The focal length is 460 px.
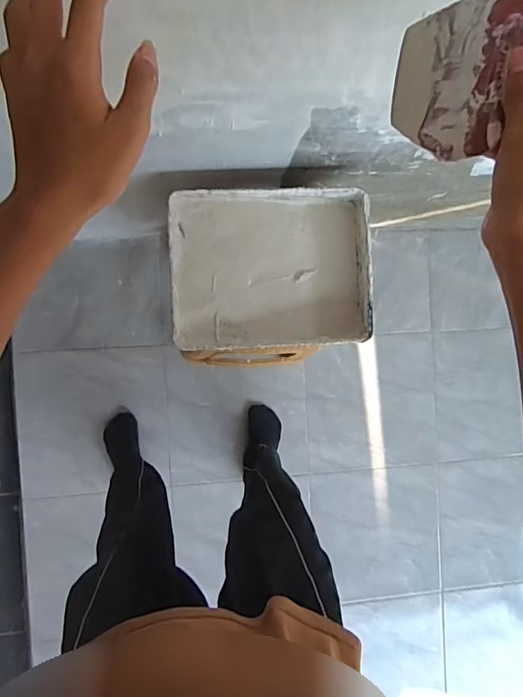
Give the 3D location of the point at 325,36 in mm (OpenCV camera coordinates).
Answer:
(66, -320, 472)

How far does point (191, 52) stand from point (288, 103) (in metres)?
0.159

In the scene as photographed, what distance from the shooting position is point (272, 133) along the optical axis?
688 mm

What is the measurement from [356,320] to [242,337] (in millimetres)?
220

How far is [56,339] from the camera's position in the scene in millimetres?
1249

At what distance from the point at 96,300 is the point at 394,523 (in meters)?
1.075

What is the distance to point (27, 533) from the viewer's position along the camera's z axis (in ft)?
4.033

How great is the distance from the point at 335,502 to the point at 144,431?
0.586 m

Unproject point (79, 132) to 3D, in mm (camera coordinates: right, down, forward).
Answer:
(-105, -124, 265)

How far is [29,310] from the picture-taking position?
123.4 centimetres

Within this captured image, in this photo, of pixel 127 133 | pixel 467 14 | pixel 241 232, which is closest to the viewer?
pixel 127 133

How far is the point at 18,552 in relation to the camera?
129.2 centimetres

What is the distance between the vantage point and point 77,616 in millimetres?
644

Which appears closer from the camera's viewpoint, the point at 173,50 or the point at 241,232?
the point at 173,50

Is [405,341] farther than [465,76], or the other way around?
[405,341]

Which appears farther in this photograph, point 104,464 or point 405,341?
point 405,341

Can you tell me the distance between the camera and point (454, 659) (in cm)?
137.8

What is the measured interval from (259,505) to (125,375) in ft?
2.003

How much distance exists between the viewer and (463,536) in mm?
1369

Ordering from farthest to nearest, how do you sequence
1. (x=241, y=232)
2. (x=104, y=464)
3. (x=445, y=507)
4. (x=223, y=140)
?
(x=445, y=507) > (x=104, y=464) > (x=241, y=232) > (x=223, y=140)

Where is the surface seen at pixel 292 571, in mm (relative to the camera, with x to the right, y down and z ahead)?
(45, 320, 660)

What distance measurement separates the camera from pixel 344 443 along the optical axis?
134.1 centimetres

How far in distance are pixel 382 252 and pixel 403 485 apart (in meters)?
0.705
